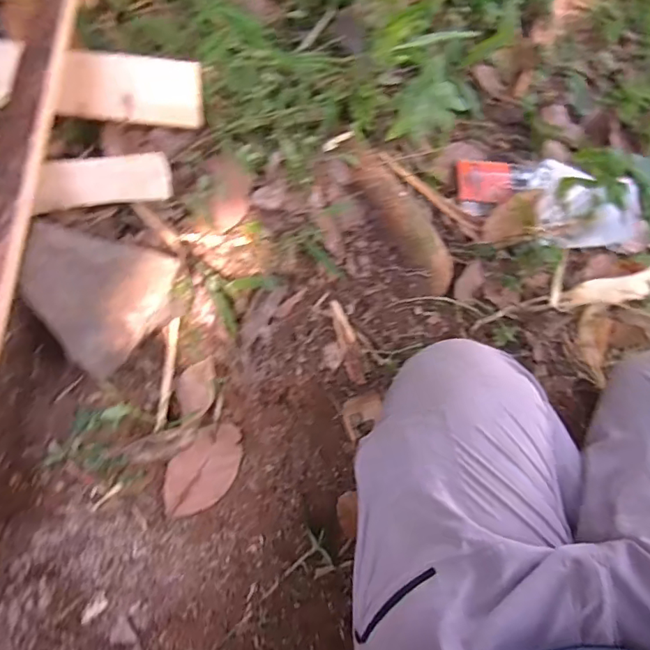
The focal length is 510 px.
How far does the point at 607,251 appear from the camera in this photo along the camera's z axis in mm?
828

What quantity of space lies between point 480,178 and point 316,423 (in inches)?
18.10

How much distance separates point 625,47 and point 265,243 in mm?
891

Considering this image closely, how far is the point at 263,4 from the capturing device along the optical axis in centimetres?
61.8

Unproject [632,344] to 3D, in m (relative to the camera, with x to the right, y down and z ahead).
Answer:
(0.456, 0.029, 0.725)

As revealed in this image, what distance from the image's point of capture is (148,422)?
518 mm

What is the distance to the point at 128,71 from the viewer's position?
517mm

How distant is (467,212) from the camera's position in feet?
2.573

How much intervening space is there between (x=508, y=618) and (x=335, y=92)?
58.0cm

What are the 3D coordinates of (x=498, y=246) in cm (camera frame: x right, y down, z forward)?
(26.5, -11.7, 76.5)

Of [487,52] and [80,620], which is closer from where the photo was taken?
[80,620]

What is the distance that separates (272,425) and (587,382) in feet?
1.518

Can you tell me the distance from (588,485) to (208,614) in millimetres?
416

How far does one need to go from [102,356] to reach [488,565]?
38.9cm

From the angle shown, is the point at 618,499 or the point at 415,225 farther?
the point at 415,225

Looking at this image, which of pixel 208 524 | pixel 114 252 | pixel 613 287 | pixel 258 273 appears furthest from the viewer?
pixel 613 287

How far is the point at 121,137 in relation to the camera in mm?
538

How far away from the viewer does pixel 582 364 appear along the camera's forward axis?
72.7cm

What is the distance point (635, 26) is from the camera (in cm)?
99.4

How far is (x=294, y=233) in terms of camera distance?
607 millimetres

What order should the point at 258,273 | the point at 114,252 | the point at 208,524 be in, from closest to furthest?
the point at 114,252
the point at 208,524
the point at 258,273

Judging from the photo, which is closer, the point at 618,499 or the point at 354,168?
the point at 618,499

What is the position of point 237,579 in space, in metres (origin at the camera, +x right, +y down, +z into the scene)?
(-0.090, 0.268, 0.531)
